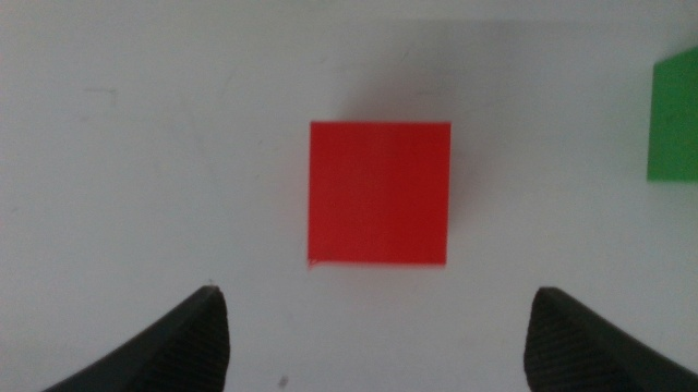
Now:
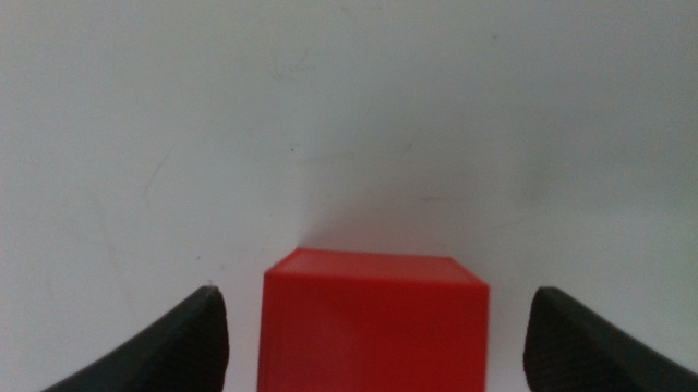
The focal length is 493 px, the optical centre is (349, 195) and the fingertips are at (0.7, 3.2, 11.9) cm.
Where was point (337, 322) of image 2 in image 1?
[358, 152]
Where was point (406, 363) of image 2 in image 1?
[402, 179]
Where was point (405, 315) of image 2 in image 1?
[400, 149]
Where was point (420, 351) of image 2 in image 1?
[410, 172]
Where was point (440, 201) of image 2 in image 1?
[429, 96]
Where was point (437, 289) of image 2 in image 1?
[421, 133]
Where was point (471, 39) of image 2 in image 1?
out of view
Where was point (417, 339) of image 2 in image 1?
[408, 164]
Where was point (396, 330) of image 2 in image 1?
[395, 158]
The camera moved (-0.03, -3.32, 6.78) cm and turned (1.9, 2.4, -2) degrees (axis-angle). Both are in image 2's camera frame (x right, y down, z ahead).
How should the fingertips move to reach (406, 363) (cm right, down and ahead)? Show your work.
In image 1: (402, 179)
Lens distortion: small
With the camera's turn undone = (402, 179) rotated by (-1.9, -2.4, 2) degrees = (381, 197)
Parallax in y = 197 - 363 = -166 px
Pixels from centre = 197 - 195 = 2 px
Depth = (focal length × move down - pixels from centre × move ahead) / parallax = (493 × (-3.32) - 2 × 6.78) / (-166) = (-1636.76 - 13.56) / (-166) = -1650.32 / (-166) = 9.9 cm
Right of the camera = (x - centre x) × depth / focal length = (406 - 349) × 9.9 / 493 = 1.1 cm
Down from the camera = (y - centre y) × depth / focal length = (363 - 195) × 9.9 / 493 = 3.4 cm
Offset = (right, down, depth) - fingertips = (1.1, 3.4, 9.9) - (0.7, 3.2, 11.9) = (0.4, 0.2, -2.0) cm
Between the fingers? yes
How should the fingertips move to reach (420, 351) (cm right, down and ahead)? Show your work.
In image 1: (410, 172)
Lens distortion: small
With the camera's turn undone = (410, 172) rotated by (-1.9, -2.4, 2) degrees = (390, 190)
Parallax in y = 190 - 351 = -161 px
Pixels from centre = 190 - 195 = -5 px
Depth = (focal length × move down - pixels from centre × move ahead) / parallax = (493 × (-3.32) - (-5) × 6.78) / (-161) = (-1636.76 - (-33.9)) / (-161) = -1602.86 / (-161) = 10.0 cm
Right of the camera = (x - centre x) × depth / focal length = (420 - 349) × 10.0 / 493 = 1.4 cm
Down from the camera = (y - centre y) × depth / focal length = (351 - 195) × 10.0 / 493 = 3.2 cm
Offset = (right, down, depth) - fingertips = (1.4, 3.2, 10.0) - (0.7, 3.2, 11.9) = (0.7, 0.0, -1.9) cm
Between the fingers? yes
